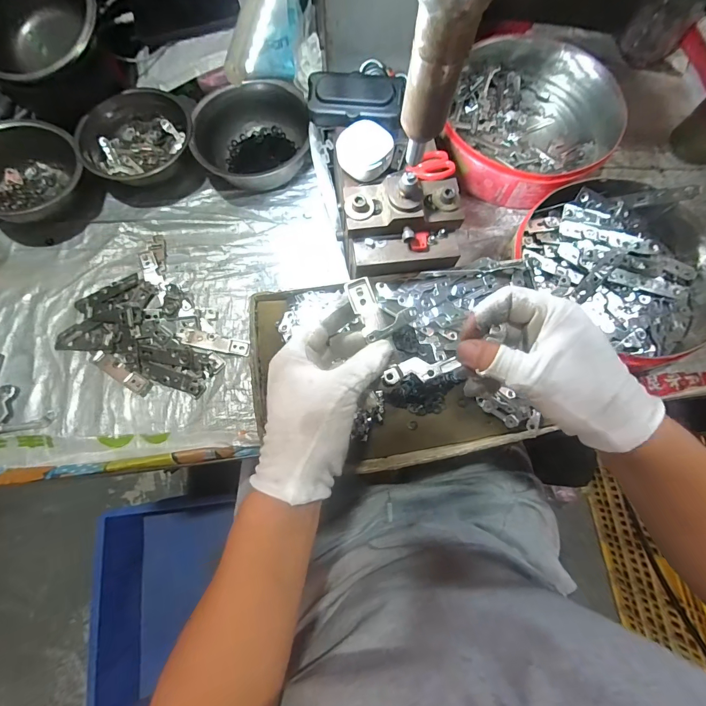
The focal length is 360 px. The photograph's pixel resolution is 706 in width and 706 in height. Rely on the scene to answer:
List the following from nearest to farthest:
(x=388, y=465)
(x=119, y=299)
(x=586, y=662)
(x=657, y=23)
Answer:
(x=586, y=662) < (x=388, y=465) < (x=119, y=299) < (x=657, y=23)

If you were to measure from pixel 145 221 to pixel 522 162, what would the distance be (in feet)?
1.757

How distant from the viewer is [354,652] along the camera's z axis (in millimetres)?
295

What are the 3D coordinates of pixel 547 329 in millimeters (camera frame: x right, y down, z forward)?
(131, -16, 243)

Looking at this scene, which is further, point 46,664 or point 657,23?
point 46,664

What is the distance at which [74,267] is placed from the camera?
0.474 metres

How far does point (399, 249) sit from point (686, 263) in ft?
1.310

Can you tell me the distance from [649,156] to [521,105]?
205 mm

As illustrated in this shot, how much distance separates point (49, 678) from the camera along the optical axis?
90.6cm

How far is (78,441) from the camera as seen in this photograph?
403 mm

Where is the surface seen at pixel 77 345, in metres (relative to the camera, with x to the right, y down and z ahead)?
(-0.334, -0.009, 0.440)

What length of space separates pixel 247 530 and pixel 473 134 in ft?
1.927

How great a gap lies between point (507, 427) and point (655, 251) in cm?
33.6

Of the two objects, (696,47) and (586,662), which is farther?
(696,47)

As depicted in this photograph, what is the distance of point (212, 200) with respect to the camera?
50.6 centimetres

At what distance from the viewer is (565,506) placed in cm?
101.1

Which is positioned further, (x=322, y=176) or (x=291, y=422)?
(x=322, y=176)

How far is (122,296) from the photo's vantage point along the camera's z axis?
45.3 centimetres

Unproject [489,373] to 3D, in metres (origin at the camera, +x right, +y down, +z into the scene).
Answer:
(0.094, 0.014, 0.250)

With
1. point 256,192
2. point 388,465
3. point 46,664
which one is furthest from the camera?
point 46,664

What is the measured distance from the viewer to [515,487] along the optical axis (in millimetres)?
494

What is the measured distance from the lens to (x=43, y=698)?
2.959 feet

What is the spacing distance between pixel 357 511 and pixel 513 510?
0.201 meters
